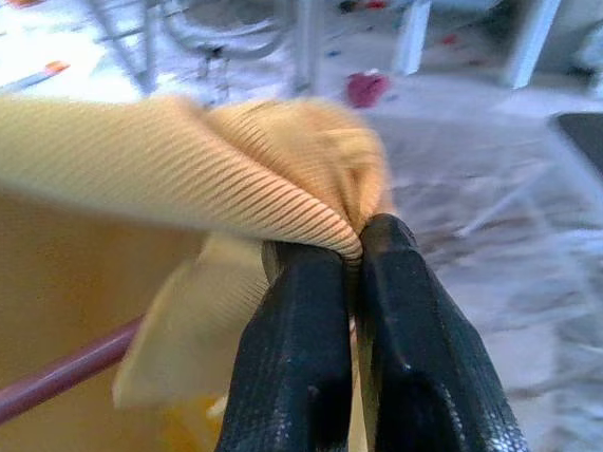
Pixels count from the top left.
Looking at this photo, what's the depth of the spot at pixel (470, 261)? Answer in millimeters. 977 mm from the camera.
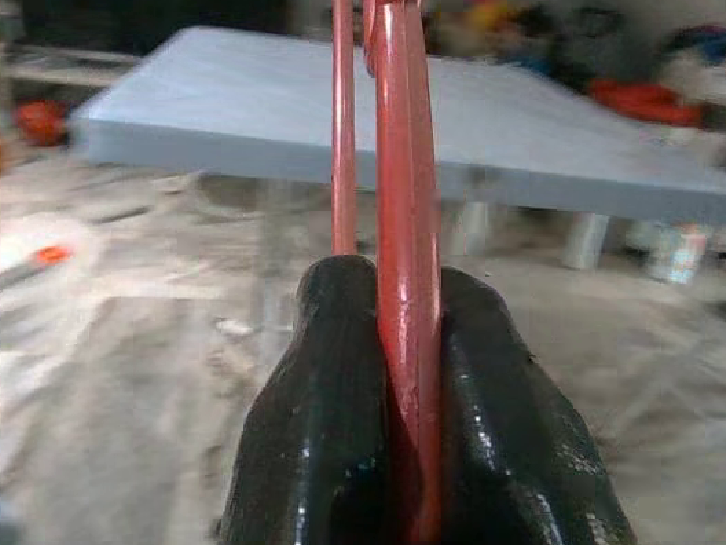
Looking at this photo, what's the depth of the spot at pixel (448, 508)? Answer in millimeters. 59 mm from the camera.
